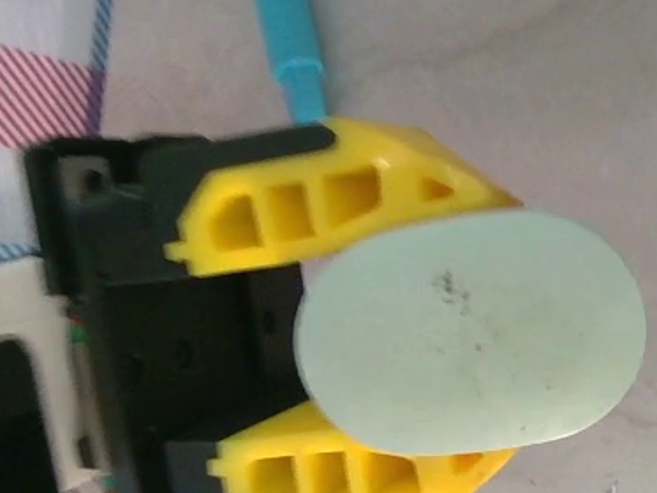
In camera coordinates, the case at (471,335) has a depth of 11 cm.
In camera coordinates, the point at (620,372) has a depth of 11 cm.
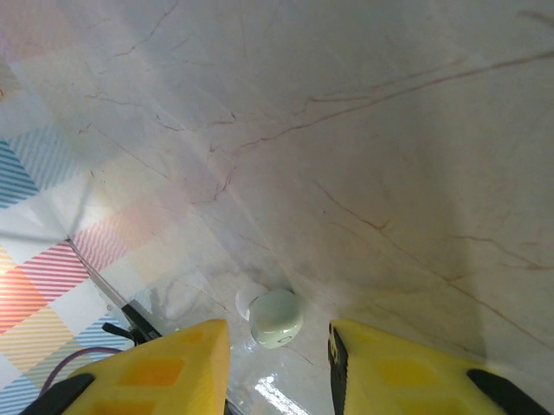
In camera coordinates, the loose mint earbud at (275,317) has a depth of 10 cm.
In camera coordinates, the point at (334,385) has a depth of 9 cm.
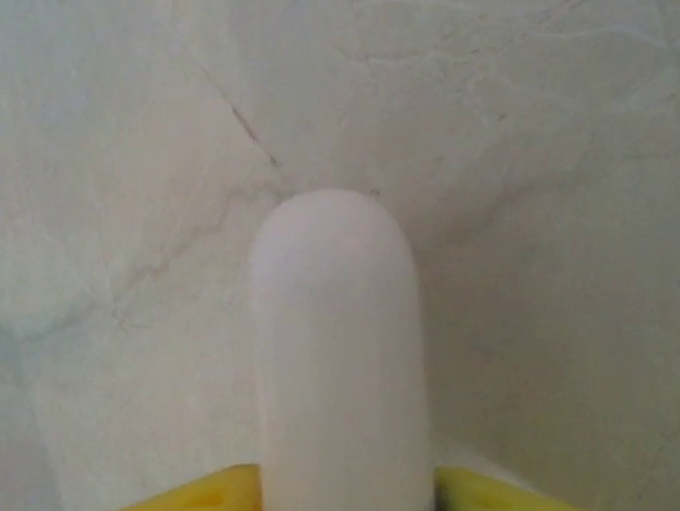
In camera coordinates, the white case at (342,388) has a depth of 8 cm.
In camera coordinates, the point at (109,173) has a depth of 16 cm.
